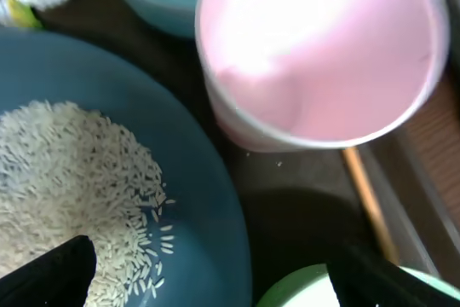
1. What lateral offset do the fingertips have to make up to be aligned with the dark blue plate located at 191,170, in cm? Leave out the unit. Use signs: + is right.
-0.8
2. Relative to the gripper, how far over to the left or right is the yellow-green wrapper located at 21,13, in cm? Leave out the unit. Count right as positive.
-10.9
3. From the wrist cam's point of view, where is the mint bowl located at 310,286 relative to the gripper's aim, horizontally and vertically, in cm? Leave out the unit. Use signs: + is right and up.
4.1, -2.4
4. how far from the rice located at 48,196 are the gripper tips right now
Give it in cm. Leave out the unit.
10.0
5. Along the gripper's pointing direction, how far is the fingertip plane from the yellow-green wrapper located at 21,13, in cm? Leave out the unit.
10.7
6. Is 25 centimetres more than the distance from the fingertips to the yellowish stick located at 370,205? (yes/no)
Yes.
7. How far does the hand have to reach forward to get level with the dark blue plate located at 191,170, in cm? Leave out the unit.
4.0
